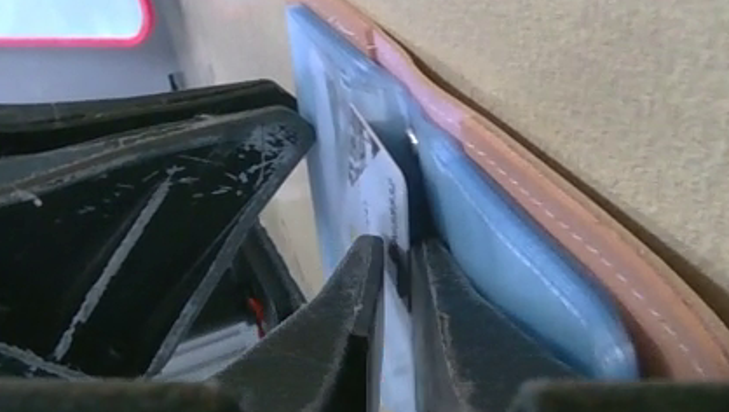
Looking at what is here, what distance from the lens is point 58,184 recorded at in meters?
0.17

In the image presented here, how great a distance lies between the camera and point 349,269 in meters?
0.12

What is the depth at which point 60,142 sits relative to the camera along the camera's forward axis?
0.19m

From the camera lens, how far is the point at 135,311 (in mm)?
190

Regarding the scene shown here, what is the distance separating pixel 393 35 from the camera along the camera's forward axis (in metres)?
0.14

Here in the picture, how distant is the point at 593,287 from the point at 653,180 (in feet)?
0.05

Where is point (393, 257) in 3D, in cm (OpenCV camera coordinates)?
(0.6, 1.0, 14.7)

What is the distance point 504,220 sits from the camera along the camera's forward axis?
104mm

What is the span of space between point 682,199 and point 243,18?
9.39 inches

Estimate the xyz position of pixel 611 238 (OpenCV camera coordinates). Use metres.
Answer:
(0.028, 0.004, 0.086)

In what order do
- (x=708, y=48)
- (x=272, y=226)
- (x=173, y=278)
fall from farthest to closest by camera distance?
(x=272, y=226) → (x=173, y=278) → (x=708, y=48)

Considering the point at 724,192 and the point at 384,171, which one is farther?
the point at 384,171

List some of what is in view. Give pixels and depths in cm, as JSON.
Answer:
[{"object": "blue panel", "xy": [515, 247], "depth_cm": 10.1}]

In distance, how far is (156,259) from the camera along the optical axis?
0.616 feet

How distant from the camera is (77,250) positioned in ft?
0.58

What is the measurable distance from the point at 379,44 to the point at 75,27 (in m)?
0.43

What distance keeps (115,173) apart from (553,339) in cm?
11.3

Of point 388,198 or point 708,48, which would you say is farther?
point 388,198
